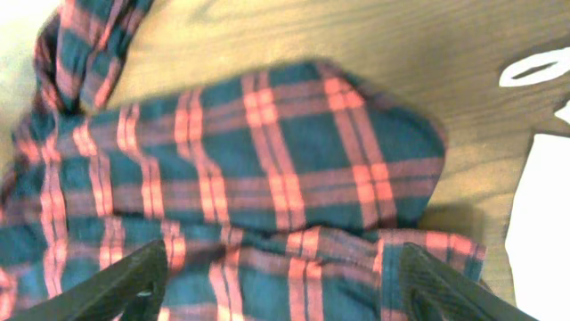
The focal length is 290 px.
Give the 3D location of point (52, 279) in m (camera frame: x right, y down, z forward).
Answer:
(-0.258, 0.135, 0.321)

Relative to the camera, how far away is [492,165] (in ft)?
0.72

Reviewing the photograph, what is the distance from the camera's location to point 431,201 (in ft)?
0.76

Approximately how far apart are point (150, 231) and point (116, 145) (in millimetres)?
99

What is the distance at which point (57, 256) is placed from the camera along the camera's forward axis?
0.33m

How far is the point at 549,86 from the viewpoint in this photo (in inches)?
8.37

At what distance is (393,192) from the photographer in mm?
232

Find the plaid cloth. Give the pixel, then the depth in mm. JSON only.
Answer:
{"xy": [258, 178], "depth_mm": 265}

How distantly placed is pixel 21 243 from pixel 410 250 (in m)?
0.44

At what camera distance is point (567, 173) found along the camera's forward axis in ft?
0.64

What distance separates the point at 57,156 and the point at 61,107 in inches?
2.51

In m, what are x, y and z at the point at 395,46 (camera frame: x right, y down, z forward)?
(0.101, -0.100, 0.255)

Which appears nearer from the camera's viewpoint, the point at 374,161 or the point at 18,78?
the point at 374,161

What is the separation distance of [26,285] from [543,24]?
1.861ft

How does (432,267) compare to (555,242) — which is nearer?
(432,267)

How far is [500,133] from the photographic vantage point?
22.1cm

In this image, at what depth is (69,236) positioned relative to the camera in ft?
1.11

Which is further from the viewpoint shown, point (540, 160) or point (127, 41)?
point (127, 41)
